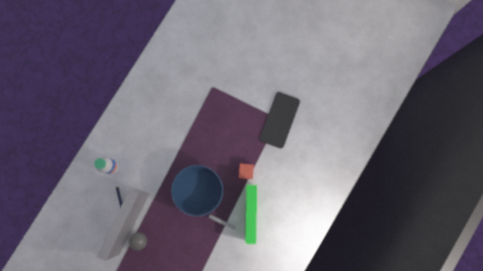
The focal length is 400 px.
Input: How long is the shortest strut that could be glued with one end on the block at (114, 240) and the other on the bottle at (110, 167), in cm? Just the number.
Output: 9.3
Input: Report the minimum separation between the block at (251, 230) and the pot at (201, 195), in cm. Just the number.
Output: 6.5
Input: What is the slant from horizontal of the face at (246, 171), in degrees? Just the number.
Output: 0
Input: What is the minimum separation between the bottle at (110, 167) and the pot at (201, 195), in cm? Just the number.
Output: 18.4
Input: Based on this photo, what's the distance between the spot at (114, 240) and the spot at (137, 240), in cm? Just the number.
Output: 8.6
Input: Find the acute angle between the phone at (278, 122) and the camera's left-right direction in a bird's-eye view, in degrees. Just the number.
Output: 70
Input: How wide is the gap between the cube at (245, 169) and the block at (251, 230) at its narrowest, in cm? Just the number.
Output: 2.0
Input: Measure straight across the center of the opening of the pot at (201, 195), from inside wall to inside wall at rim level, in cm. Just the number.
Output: 13.7
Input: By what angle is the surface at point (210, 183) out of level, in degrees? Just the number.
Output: 1
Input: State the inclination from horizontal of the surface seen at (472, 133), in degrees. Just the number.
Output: 90
